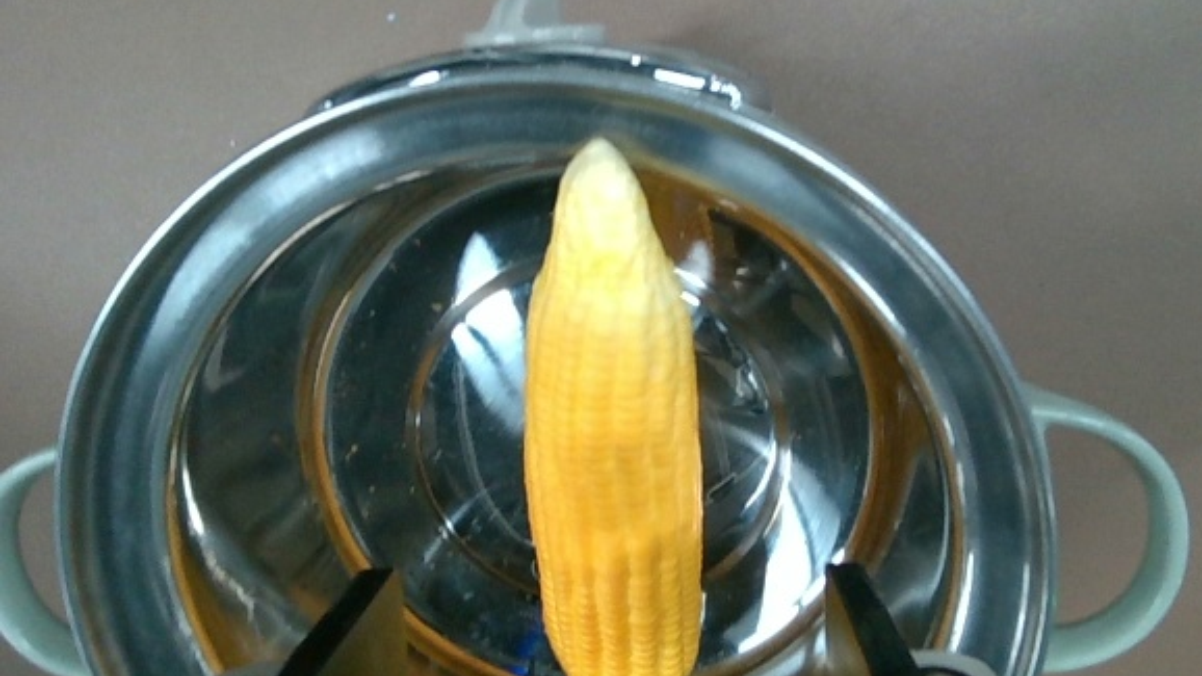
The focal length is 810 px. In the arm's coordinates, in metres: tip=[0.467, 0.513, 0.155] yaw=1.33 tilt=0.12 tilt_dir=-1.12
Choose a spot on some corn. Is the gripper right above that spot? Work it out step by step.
Corn: pixel (610, 456)
Where the gripper would land: (631, 534)
Gap right in the image ≈ -0.003 m
Gap up in the image ≈ 0.021 m
Image right, in the arm's axes = (cos(yaw), sin(yaw)) = (cos(1.33), sin(1.33)) = (0.238, 0.971)
Image up, in the arm's axes = (-sin(yaw), cos(yaw)) = (-0.971, 0.238)
Move = gap right · image right + gap up · image up = -0.003 · (0.238, 0.971) + 0.021 · (-0.971, 0.238) = (-0.021, 0.002) m
New position = tip + move = (0.467, 0.513) + (-0.021, 0.002) = (0.446, 0.515) m
Distance to move = √((-0.021)² + 0.002²) = 0.021 m
Lined up (within 0.02 m)? 0.021 ≥ 0.02, so no
